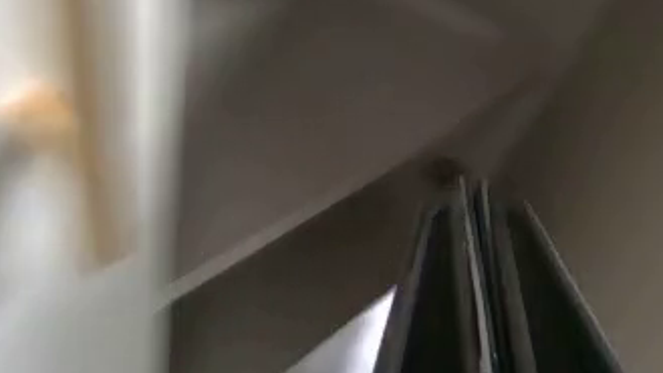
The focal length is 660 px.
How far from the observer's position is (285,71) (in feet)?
1.456

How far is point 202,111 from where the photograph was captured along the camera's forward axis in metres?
0.402

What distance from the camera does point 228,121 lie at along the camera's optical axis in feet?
1.316

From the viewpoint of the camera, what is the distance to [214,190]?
0.366 metres

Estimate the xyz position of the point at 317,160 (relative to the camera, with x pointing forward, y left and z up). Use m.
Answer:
(0.400, 0.007, 0.015)

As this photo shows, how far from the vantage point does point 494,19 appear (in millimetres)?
537

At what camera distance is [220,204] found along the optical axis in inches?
14.20

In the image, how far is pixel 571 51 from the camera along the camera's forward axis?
0.496m

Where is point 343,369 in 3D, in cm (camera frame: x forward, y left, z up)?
(75.9, -1.5, -21.3)

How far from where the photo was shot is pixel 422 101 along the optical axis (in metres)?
0.459

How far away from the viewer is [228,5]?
0.476 m

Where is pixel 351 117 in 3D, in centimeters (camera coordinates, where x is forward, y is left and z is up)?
(43.1, -1.5, 4.4)
